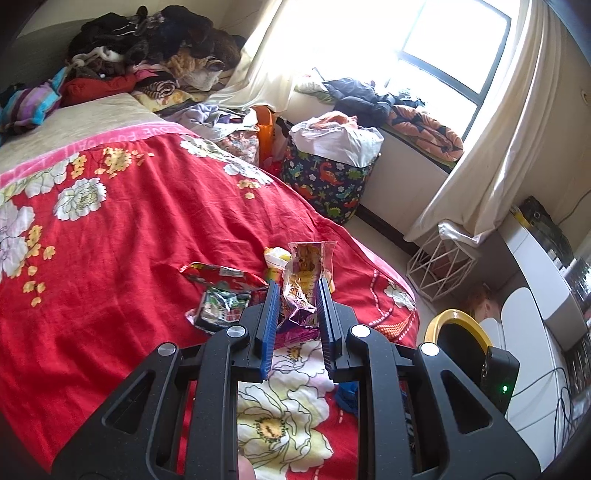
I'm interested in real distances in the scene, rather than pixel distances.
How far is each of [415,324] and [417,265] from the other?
115.0 centimetres

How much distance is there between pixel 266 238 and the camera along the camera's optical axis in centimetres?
34.1

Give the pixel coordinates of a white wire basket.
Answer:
[440, 262]

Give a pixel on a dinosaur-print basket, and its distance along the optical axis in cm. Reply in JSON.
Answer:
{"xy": [329, 185], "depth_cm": 117.2}

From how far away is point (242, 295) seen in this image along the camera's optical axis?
224mm

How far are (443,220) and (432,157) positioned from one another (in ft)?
1.333

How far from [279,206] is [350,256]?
150 mm

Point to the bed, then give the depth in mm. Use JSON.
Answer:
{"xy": [147, 203], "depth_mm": 292}

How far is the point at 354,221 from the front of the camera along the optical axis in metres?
1.553

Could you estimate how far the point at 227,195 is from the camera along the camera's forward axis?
381mm

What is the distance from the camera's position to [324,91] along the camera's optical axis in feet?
4.626

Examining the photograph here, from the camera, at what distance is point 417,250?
1.303 m

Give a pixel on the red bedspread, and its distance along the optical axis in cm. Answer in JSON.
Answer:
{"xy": [129, 240], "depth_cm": 23.0}

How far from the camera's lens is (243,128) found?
1240 mm

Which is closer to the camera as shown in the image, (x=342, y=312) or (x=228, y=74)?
(x=342, y=312)

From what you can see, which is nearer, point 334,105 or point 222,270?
point 222,270

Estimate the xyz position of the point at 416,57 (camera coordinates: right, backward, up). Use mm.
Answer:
(1127, -1401, 1657)

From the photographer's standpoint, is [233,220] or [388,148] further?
[388,148]

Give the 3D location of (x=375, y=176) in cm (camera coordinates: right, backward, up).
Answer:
(54.1, -142.9, 39.3)

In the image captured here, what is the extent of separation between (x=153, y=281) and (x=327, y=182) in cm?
106.4

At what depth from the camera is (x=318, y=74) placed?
5.084 ft
